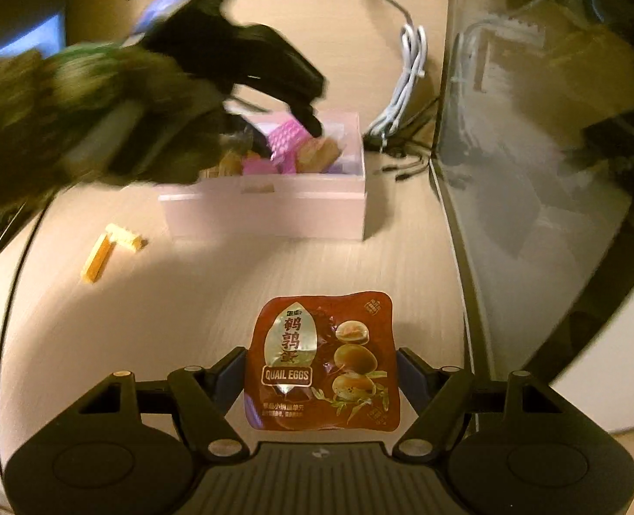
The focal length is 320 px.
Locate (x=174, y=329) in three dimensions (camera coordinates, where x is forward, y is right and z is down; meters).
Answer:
(0.245, -0.118, 0.058)

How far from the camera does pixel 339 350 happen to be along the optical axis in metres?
0.116

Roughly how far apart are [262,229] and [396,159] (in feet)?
0.811

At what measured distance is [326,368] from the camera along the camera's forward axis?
112 millimetres

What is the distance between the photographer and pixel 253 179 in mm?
272

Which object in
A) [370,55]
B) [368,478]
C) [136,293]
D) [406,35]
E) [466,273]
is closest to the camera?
[368,478]

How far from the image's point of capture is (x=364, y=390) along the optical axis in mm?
107

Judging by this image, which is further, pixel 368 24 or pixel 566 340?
pixel 368 24

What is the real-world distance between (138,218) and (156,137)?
243mm

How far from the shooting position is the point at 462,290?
24.6 cm

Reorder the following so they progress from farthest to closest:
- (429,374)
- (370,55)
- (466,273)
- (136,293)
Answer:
(370,55), (136,293), (466,273), (429,374)

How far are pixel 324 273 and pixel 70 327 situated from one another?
25.6cm

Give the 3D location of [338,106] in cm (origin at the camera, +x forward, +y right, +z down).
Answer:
(45.5, 3.1, -23.0)

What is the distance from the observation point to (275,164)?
318mm

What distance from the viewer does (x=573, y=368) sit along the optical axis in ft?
0.278

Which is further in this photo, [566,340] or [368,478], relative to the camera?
[566,340]

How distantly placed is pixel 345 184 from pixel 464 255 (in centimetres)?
11.8

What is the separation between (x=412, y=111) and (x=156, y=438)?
0.476 meters

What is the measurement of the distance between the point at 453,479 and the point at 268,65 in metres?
0.243

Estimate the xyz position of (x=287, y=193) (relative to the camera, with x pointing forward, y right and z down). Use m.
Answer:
(0.279, -0.026, -0.056)

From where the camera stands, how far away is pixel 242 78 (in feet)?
0.671

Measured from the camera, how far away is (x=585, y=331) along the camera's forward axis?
83 mm
